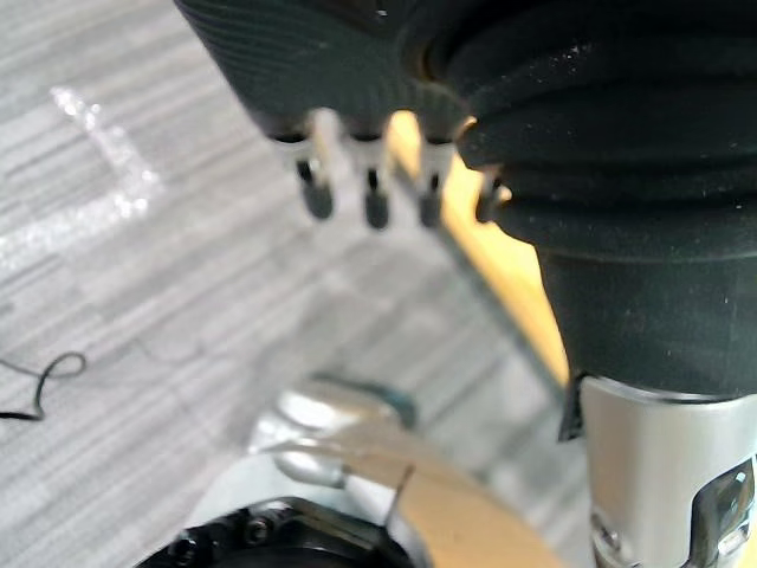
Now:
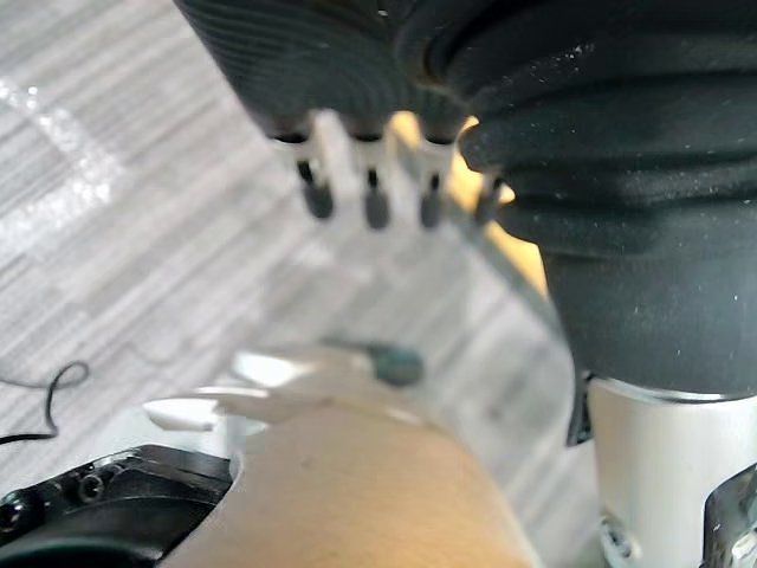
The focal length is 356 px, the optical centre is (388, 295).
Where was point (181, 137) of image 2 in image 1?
[221, 166]
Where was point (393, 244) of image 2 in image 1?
[404, 288]
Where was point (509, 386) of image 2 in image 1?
[504, 447]
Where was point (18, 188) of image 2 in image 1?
[64, 192]
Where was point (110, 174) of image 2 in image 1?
[151, 191]
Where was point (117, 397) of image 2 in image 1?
[114, 402]
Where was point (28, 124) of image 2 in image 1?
[86, 137]
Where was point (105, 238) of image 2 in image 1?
[135, 248]
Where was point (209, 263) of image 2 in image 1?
[226, 283]
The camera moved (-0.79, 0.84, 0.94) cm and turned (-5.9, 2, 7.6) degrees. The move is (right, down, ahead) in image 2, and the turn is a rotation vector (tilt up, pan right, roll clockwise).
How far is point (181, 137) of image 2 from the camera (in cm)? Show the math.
Match in image 1: (221, 166)
Lens distortion: small
Corrected for the turn = (221, 166) rotated by (5.9, -2, -7.6) degrees = (179, 146)
Disparity in y = 146 - 137 = 9 px, too small to triangulate
Estimated depth: about 54.2 cm
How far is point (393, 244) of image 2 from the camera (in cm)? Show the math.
Match in image 1: (404, 288)
Lens distortion: small
Corrected for the turn = (404, 288) rotated by (5.9, -2, -7.6) degrees = (388, 250)
Disparity in y = 250 - 244 = 6 px, too small to triangulate
Estimated depth: about 58.7 cm
